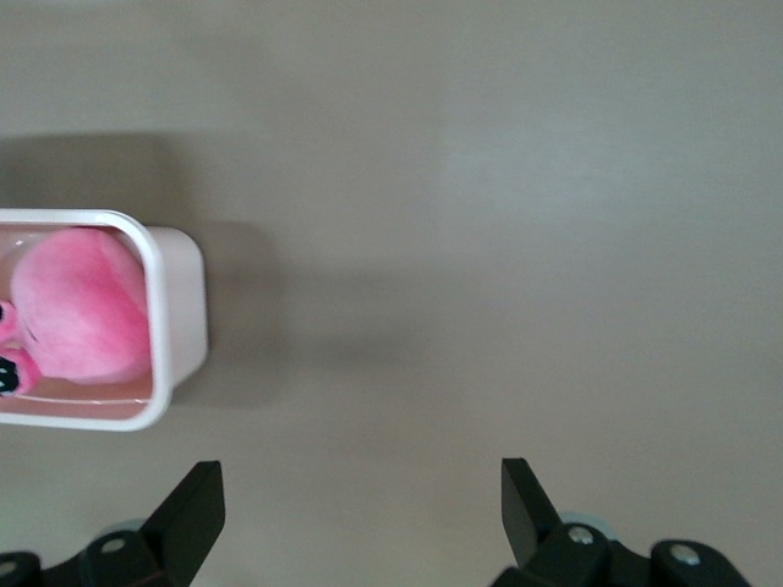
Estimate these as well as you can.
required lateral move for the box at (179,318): left
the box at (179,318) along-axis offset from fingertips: 0.36 metres
